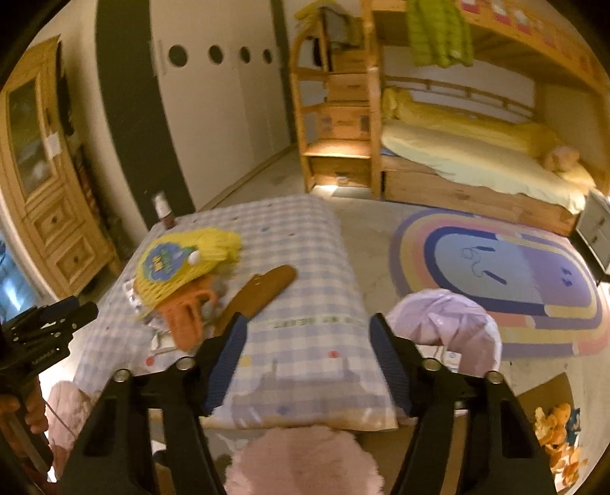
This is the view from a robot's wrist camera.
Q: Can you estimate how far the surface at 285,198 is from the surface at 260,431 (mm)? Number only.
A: 471
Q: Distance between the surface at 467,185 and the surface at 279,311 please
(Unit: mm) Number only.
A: 1294
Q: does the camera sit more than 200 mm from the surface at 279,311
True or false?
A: True.
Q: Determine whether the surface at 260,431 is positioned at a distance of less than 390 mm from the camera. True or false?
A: True.
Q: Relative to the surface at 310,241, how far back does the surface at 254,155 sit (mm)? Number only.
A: 1476
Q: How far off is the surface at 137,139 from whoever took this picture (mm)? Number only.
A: 854
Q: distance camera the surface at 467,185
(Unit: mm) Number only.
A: 1051
